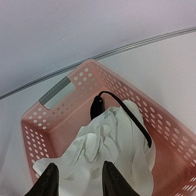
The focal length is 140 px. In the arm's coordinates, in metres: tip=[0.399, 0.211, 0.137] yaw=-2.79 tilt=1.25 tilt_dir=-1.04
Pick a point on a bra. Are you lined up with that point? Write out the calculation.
Bra: pixel (115, 147)
Where the gripper would land if lowered straight down: (125, 184)
Gap right in the image ≈ 0.016 m, ignoring height (the point only appears left of the landing spot because of the viewpoint)
Gap up in the image ≈ 0.029 m
Image right, in the arm's axes = (cos(yaw), sin(yaw)) = (cos(-2.79), sin(-2.79)) = (-0.939, -0.344)
Image up, in the arm's axes = (-sin(yaw), cos(yaw)) = (0.344, -0.939)
Move = gap right × image right + gap up × image up = 0.016 × (-0.939, -0.344) + 0.029 × (0.344, -0.939) = (-0.005, -0.033) m
Target = tip + move = (0.399, 0.211) + (-0.005, -0.033) = (0.394, 0.178) m
Distance to move = √((-0.005)² + (-0.033)²) = 0.033 m
Lined up (within 0.02 m)? 0.033 ≥ 0.02, so no
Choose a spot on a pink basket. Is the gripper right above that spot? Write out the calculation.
Pink basket: pixel (54, 123)
Where the gripper would land if lowered straight down: (125, 184)
Gap right in the image ≈ -0.141 m
Gap up in the image ≈ 0.155 m
Image right, in the arm's axes = (cos(yaw), sin(yaw)) = (cos(-2.79), sin(-2.79)) = (-0.939, -0.344)
Image up, in the arm's axes = (-sin(yaw), cos(yaw)) = (0.344, -0.939)
Move = gap right × image right + gap up × image up = -0.141 × (-0.939, -0.344) + 0.155 × (0.344, -0.939) = (0.186, -0.097) m
Target = tip + move = (0.399, 0.211) + (0.186, -0.097) = (0.585, 0.114) m
Distance to move = √(0.186² + (-0.097)²) = 0.210 m
Lined up (within 0.02 m)? 0.210 ≥ 0.02, so no
